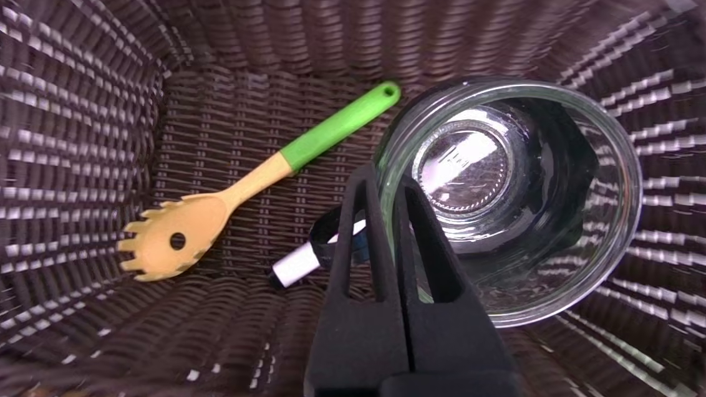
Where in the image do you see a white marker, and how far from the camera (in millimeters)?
(300,262), 226 millimeters

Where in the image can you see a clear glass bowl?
[512,197]

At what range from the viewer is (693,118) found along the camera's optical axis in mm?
160

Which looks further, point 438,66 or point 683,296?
point 438,66

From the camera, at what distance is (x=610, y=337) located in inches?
7.09

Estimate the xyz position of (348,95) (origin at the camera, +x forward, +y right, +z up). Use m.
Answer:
(0.248, -0.002, 0.064)

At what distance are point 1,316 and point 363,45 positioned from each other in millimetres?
204

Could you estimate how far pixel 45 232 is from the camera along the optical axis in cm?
17.8

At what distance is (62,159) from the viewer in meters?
0.184

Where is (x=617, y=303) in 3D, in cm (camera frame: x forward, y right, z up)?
(18.3, 12.1, -4.8)

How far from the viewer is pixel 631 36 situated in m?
0.180

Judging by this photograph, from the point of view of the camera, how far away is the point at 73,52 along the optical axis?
0.610ft

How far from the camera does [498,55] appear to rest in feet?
0.729

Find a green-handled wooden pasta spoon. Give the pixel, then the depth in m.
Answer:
[231, 203], 0.225 m

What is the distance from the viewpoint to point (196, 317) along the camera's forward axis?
0.633 feet

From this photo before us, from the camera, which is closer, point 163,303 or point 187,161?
point 163,303

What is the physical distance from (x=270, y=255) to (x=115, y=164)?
0.322 feet

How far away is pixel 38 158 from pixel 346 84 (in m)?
0.163

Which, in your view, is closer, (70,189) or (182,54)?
(70,189)

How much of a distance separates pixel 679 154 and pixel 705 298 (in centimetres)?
5.7
